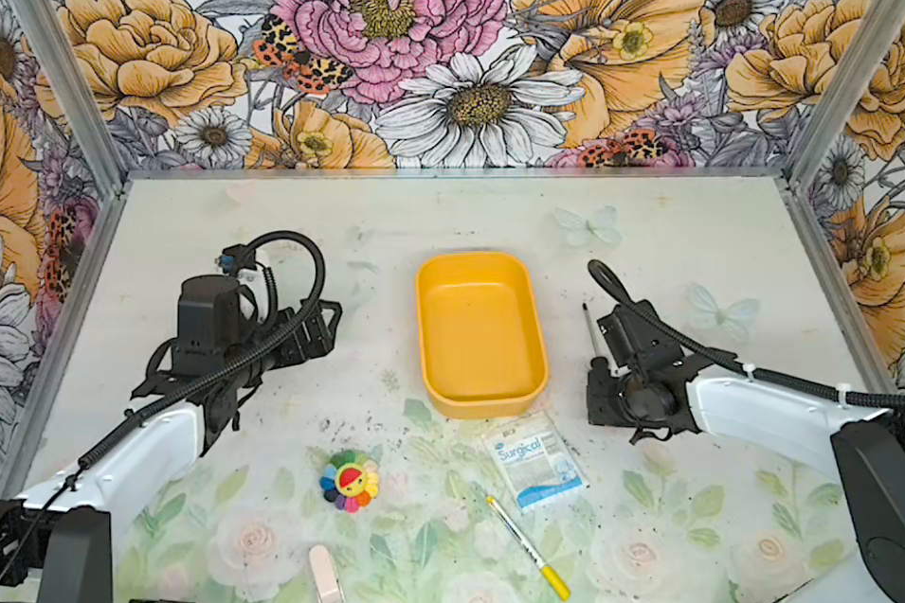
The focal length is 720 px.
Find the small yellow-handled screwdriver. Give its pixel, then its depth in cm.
(555, 584), 81.6 cm
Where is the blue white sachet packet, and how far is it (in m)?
(537, 470), 0.905 m
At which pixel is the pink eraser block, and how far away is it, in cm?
(320, 562), 80.5 cm
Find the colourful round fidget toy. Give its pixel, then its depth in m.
(349, 481), 0.881 m
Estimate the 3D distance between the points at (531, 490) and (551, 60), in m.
0.63
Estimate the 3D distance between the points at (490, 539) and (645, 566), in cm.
18.1
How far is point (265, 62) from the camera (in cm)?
110.6
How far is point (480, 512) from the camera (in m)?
0.87
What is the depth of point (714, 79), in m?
1.14
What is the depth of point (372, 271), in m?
1.11
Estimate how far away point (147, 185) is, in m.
1.25
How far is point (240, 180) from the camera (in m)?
1.25
